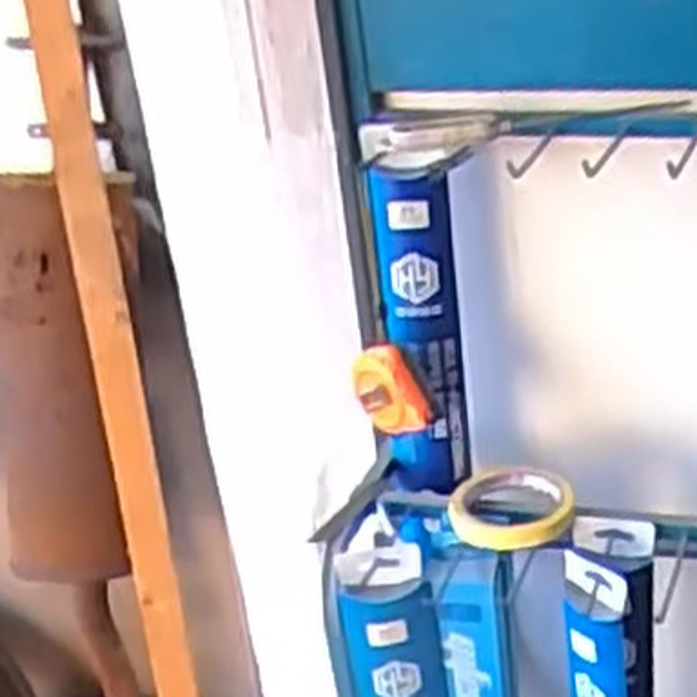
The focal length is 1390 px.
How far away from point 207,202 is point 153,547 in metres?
0.332

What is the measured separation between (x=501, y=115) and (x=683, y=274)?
0.598ft

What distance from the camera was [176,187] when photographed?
4.139 feet

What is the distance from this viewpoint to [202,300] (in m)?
1.317

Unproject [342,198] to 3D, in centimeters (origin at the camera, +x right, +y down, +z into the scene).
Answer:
(-0.3, -11.6, 112.1)

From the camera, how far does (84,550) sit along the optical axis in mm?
1465

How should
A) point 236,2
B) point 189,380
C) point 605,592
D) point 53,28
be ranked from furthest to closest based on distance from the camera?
point 189,380 > point 53,28 > point 236,2 > point 605,592

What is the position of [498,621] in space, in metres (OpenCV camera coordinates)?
(0.112, 0.206, 1.033)

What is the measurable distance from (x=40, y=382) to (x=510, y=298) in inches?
19.92

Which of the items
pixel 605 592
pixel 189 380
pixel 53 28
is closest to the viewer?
pixel 605 592

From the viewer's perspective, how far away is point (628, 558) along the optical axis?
103.4 centimetres

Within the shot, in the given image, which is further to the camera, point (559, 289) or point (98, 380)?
point (98, 380)

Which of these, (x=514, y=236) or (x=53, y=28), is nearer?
(x=514, y=236)

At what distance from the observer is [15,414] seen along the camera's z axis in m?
1.447

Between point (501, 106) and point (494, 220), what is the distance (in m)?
0.088

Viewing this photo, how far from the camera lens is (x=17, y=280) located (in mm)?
1341

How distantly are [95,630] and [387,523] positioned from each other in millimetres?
570

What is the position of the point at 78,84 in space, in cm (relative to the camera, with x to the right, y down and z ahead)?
(-22.8, -22.4, 127.4)

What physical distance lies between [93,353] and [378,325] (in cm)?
32.7

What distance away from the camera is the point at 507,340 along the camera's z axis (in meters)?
1.156

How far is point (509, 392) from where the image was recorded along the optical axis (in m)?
1.195

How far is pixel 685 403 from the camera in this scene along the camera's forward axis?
1126 millimetres
